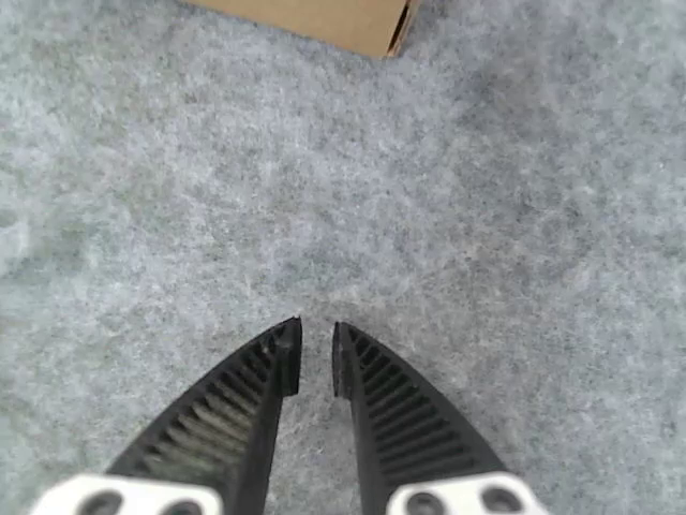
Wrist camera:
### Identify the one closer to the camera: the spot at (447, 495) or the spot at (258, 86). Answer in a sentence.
Measured from the camera, the closer of the spot at (447, 495) and the spot at (258, 86) is the spot at (447, 495).

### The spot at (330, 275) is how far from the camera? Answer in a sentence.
The camera is separated from the spot at (330, 275) by 140 millimeters.

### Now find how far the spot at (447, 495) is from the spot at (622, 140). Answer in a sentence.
The estimated distance from the spot at (447, 495) to the spot at (622, 140) is 128 millimeters.

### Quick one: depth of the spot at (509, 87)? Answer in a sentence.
The range from the camera to the spot at (509, 87) is 150 millimeters.

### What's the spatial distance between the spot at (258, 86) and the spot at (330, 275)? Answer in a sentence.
In the real scene, the spot at (258, 86) and the spot at (330, 275) are separated by 60 millimeters, point to point.

